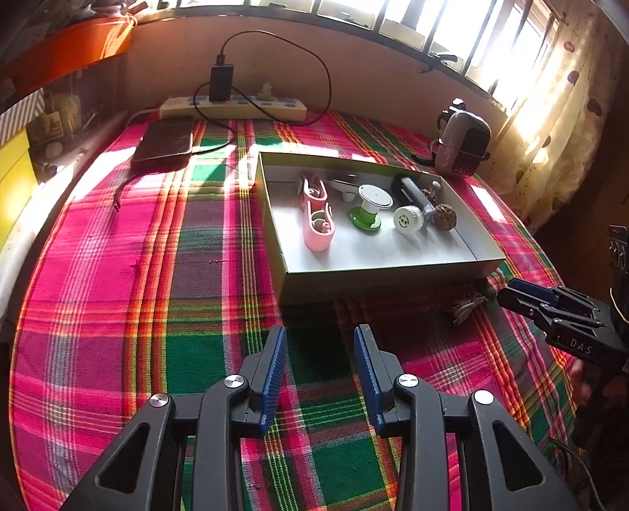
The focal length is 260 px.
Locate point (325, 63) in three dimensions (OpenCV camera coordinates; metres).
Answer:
(0.020, -0.408, 0.426)

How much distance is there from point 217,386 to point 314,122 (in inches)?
17.81

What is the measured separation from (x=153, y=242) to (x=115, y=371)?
0.337 ft

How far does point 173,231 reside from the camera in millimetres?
185

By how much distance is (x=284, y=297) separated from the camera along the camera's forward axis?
0.154 metres

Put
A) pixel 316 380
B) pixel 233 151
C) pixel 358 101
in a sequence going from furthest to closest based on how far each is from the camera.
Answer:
pixel 358 101
pixel 233 151
pixel 316 380

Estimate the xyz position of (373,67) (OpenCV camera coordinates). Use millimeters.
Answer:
(129, -423, 446)

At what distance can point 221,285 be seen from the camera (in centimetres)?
16.6

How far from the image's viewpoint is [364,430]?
12.2 cm

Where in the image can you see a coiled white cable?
(468, 306)

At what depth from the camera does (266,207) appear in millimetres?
180

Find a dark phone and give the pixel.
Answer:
(166, 141)

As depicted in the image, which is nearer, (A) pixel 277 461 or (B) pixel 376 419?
(B) pixel 376 419

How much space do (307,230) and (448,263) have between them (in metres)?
0.114

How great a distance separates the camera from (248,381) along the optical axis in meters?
0.077

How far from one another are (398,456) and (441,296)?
0.143 metres

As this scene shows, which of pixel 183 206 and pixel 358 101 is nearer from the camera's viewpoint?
pixel 183 206

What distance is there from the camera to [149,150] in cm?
23.7

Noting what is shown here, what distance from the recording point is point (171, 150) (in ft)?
0.792

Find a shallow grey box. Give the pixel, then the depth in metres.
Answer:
(385, 271), 0.162 metres
